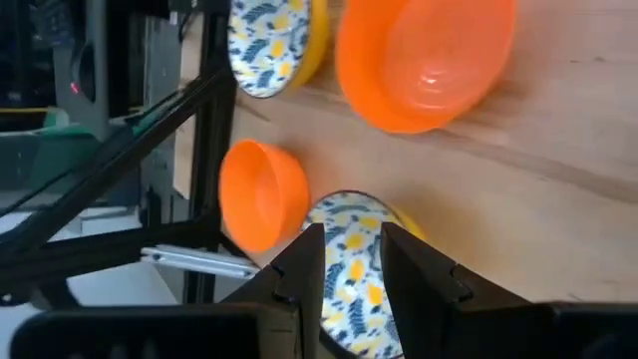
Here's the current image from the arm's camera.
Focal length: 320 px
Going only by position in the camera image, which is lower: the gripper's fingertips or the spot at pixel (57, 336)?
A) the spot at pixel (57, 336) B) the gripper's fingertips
A
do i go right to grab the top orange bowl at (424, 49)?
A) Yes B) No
A
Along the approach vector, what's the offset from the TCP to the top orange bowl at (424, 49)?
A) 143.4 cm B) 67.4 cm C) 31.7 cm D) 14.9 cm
D
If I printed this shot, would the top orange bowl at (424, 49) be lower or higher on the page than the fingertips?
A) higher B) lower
A
